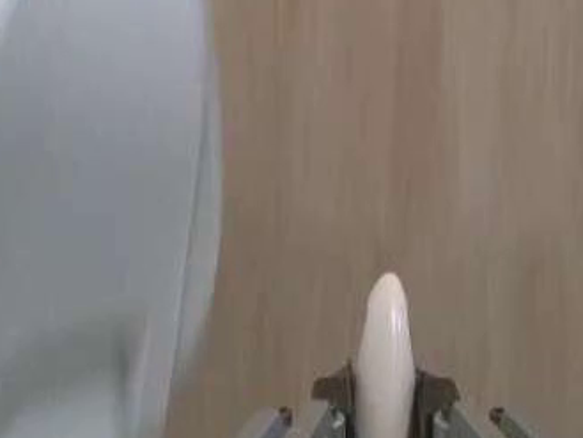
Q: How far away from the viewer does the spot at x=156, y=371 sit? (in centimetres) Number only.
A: 22.4
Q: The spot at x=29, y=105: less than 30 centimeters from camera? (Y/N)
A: Y
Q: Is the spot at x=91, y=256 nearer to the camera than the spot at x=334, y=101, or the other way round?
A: spot at x=91, y=256
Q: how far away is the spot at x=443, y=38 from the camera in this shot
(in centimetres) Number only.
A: 48.6
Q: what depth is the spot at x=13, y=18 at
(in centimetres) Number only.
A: 18.0
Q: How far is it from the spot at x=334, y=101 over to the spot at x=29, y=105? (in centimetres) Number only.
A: 38.0
